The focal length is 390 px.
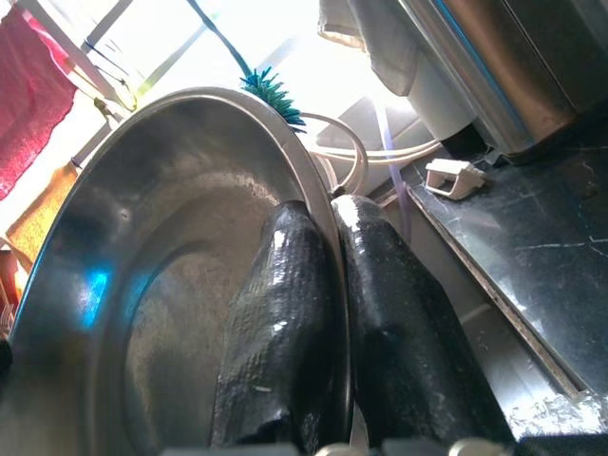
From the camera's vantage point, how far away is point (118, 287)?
197mm

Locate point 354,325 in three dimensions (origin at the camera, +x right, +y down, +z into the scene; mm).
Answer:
(9, 18, 64)

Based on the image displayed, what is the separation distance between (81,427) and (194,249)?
9.6 cm

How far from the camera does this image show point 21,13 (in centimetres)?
53.0

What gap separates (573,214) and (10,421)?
296mm

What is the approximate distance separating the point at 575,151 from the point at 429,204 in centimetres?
13.3

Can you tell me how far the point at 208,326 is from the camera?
155 mm

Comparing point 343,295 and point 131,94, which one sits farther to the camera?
point 131,94

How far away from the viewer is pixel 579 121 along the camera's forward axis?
266 millimetres

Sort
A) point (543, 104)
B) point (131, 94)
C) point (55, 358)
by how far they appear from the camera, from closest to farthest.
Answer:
point (55, 358), point (543, 104), point (131, 94)

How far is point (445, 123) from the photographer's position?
1.287ft

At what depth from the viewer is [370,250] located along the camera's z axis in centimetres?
7.0

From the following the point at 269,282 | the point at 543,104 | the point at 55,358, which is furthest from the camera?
the point at 543,104

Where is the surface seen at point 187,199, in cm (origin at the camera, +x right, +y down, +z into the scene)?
(-5.4, -1.1, 18.1)

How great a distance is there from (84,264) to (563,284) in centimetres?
23.6

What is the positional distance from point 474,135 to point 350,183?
0.460 ft

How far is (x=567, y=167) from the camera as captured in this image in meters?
0.246

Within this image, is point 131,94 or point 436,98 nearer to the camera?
point 436,98

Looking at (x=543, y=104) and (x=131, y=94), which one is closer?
(x=543, y=104)

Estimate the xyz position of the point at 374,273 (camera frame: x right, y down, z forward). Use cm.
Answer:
(1.3, 0.9, 6.6)

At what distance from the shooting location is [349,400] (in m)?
0.068

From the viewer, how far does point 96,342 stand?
0.632 ft

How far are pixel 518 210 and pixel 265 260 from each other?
9.31 inches
